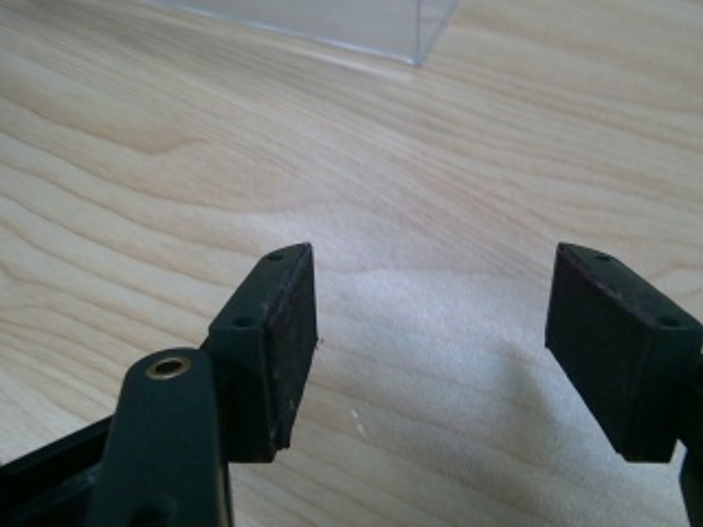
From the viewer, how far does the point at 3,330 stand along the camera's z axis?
5.46 inches

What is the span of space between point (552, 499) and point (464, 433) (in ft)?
0.08

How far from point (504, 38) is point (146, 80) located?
0.14 metres

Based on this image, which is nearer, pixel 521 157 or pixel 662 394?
pixel 662 394

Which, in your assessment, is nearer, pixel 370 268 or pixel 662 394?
pixel 662 394

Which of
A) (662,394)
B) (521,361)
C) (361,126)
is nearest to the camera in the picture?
(662,394)

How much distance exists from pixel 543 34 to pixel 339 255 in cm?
12.2

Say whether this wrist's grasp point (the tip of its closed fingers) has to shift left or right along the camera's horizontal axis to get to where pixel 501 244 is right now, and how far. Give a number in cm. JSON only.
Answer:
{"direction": "right", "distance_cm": 2.5}

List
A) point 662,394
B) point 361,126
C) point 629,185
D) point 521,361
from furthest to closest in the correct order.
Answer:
1. point 361,126
2. point 629,185
3. point 521,361
4. point 662,394

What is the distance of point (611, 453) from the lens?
107 mm

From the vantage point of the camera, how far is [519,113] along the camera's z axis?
6.27 inches

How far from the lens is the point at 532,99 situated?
0.530ft

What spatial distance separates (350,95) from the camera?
0.17m

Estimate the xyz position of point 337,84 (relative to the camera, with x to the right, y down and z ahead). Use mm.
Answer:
(-5, -65, 173)

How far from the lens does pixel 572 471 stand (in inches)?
4.17

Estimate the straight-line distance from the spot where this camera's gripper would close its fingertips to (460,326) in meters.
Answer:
0.02

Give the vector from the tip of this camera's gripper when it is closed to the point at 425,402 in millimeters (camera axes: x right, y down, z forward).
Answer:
(-1, 28, 6)

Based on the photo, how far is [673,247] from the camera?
130 millimetres

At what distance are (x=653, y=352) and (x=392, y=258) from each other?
8.0cm

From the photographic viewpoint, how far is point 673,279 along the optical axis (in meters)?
0.13

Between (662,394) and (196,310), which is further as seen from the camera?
(196,310)

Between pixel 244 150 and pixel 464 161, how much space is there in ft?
0.24

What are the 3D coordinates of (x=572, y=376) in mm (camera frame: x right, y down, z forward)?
(42, 22, 88)

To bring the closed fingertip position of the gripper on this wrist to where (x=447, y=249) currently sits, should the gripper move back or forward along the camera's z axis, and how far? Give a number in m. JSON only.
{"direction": "forward", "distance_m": 0.026}

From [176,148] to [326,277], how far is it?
72 millimetres

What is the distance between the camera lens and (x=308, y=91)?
173 mm

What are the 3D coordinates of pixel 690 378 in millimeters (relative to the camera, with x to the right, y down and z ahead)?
(50, 17, 66)
